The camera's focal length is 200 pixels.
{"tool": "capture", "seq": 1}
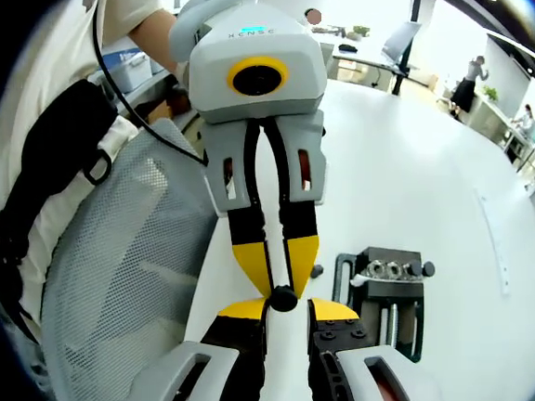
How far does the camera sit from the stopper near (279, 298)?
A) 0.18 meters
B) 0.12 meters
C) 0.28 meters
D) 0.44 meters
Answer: B) 0.12 meters
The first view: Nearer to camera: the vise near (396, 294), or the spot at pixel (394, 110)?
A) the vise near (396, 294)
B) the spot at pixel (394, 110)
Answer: A) the vise near (396, 294)
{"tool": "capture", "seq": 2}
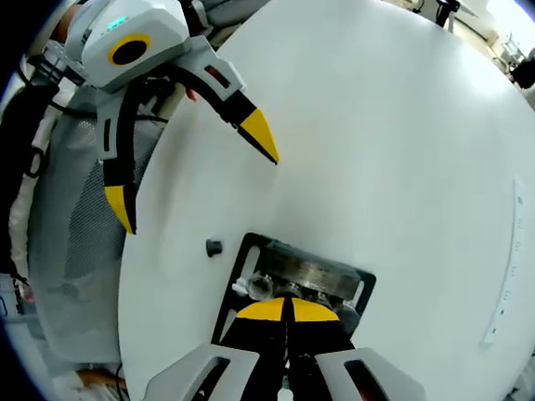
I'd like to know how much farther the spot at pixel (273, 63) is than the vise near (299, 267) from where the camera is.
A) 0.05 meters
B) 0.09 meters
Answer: B) 0.09 meters
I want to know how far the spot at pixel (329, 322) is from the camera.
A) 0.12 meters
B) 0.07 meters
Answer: B) 0.07 meters
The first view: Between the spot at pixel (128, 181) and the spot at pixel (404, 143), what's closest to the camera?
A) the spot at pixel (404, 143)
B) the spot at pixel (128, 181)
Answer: B) the spot at pixel (128, 181)
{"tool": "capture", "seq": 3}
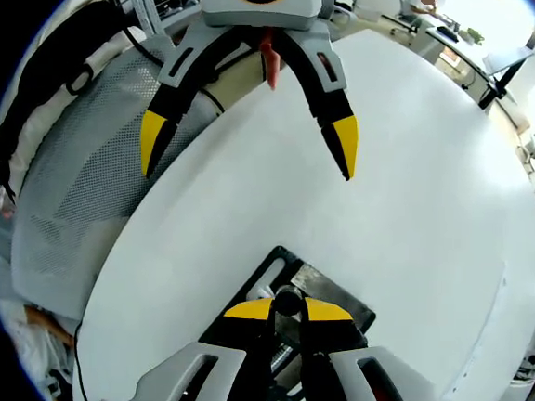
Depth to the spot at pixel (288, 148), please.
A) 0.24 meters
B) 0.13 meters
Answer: A) 0.24 meters
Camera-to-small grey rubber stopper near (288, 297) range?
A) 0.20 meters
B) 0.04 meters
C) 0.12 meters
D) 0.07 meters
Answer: C) 0.12 meters
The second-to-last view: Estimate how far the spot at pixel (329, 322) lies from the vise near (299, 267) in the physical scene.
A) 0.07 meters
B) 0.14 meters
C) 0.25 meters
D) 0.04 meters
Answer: A) 0.07 meters
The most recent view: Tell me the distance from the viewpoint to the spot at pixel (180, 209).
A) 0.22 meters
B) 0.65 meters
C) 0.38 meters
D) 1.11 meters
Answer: A) 0.22 meters
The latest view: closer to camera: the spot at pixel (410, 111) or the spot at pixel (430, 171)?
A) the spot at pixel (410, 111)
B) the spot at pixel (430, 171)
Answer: B) the spot at pixel (430, 171)
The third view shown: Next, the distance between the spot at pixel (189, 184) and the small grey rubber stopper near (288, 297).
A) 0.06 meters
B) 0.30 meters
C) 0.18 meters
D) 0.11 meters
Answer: C) 0.18 meters
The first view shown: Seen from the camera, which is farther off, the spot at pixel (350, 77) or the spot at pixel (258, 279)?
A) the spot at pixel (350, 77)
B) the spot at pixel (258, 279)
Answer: A) the spot at pixel (350, 77)
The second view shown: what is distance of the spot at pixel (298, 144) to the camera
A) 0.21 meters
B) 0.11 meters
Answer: A) 0.21 meters
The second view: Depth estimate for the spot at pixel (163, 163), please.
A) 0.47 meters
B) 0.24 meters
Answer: B) 0.24 meters
